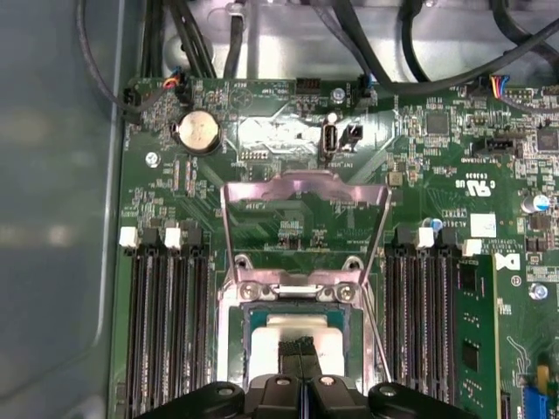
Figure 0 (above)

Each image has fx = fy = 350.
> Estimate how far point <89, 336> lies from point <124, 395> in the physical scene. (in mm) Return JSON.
{"answer_mm": 36}
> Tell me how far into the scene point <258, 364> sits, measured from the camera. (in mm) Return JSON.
{"answer_mm": 160}
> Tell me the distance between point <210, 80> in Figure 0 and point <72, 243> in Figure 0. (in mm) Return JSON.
{"answer_mm": 104}
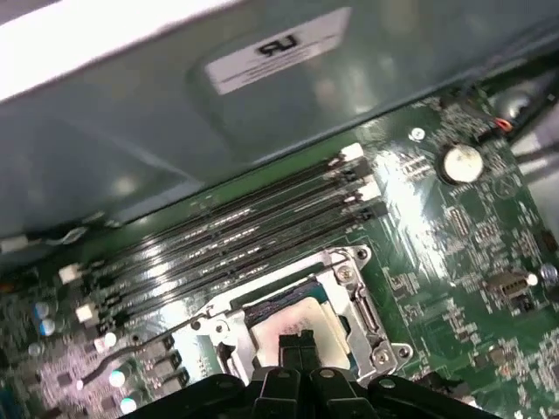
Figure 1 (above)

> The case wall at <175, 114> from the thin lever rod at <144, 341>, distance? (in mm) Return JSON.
{"answer_mm": 140}
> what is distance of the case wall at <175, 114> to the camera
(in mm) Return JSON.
{"answer_mm": 82}
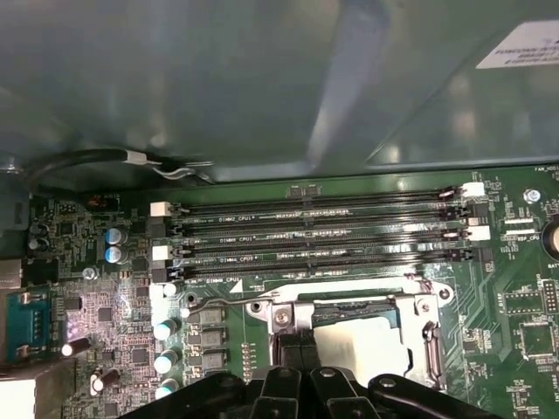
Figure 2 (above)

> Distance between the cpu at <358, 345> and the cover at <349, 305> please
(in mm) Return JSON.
{"answer_mm": 18}
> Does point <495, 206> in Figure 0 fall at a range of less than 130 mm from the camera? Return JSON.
{"answer": false}
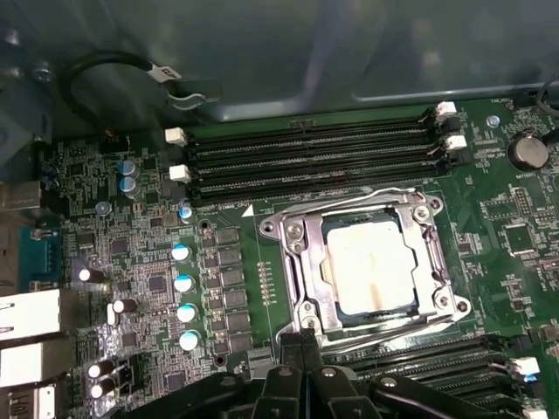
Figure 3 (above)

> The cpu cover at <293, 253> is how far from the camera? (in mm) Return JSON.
{"answer_mm": 174}
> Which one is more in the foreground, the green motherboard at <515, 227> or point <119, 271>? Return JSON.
{"answer": "point <119, 271>"}
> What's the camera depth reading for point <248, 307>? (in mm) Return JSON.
{"answer_mm": 170}
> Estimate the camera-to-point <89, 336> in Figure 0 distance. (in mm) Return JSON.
{"answer_mm": 154}
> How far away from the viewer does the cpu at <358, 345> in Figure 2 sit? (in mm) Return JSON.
{"answer_mm": 162}
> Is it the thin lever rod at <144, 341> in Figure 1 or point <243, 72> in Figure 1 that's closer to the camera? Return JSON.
{"answer": "point <243, 72> in Figure 1"}
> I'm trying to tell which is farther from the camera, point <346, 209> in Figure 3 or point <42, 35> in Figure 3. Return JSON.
{"answer": "point <346, 209> in Figure 3"}
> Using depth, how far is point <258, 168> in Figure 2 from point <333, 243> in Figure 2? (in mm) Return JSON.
{"answer_mm": 53}
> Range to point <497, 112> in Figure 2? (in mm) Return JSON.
{"answer_mm": 108}
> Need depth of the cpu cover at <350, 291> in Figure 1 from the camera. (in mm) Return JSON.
{"answer_mm": 177}
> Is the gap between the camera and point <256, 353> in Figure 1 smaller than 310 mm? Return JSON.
{"answer": true}
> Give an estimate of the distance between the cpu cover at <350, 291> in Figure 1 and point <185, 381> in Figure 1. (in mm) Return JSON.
{"answer_mm": 97}
